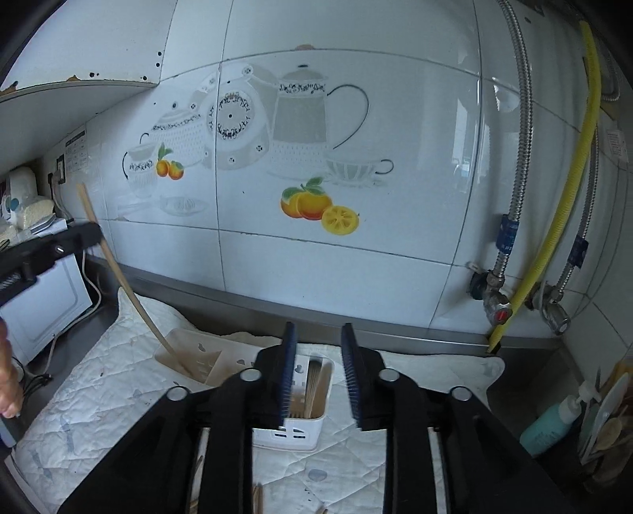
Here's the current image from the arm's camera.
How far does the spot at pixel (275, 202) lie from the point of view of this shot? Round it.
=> Roughly 30 cm.
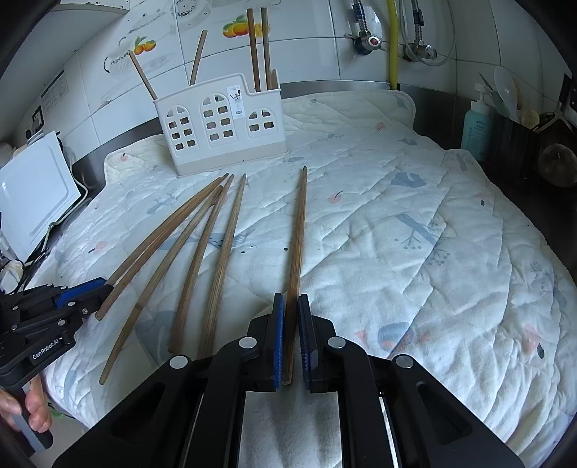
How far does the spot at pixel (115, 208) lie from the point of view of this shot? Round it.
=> Roughly 30 cm.
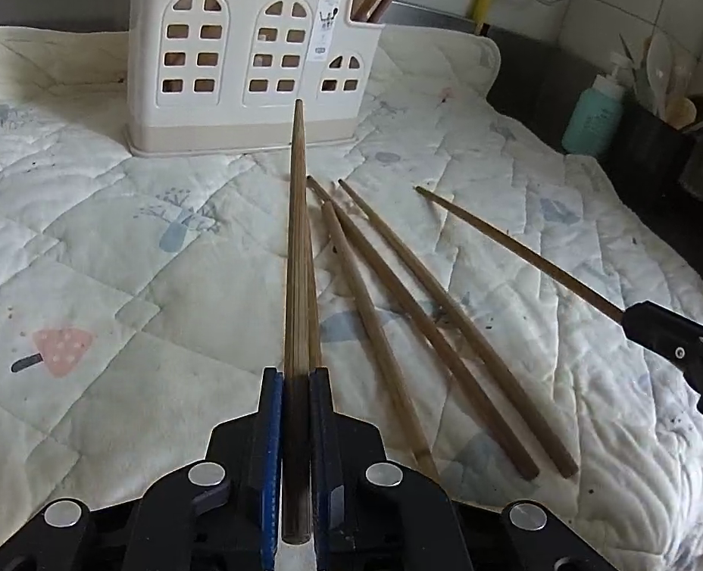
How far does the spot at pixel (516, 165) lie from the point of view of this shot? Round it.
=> Roughly 45 cm.
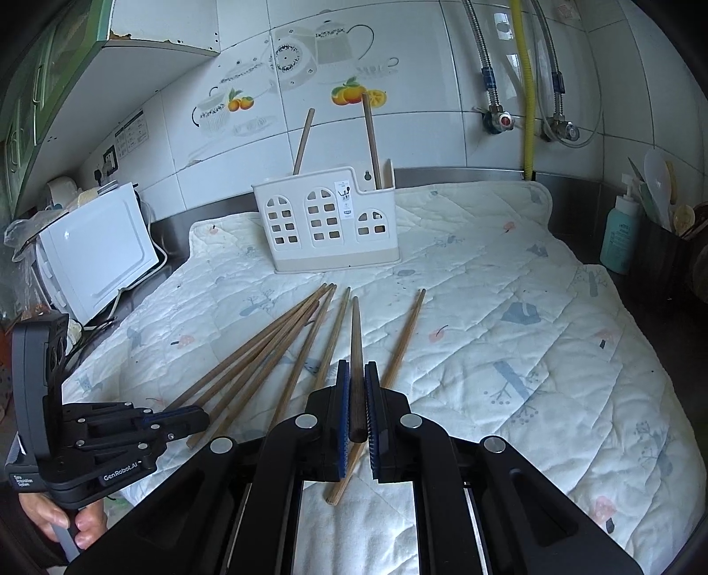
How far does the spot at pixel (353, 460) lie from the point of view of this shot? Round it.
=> Roughly 15 cm.
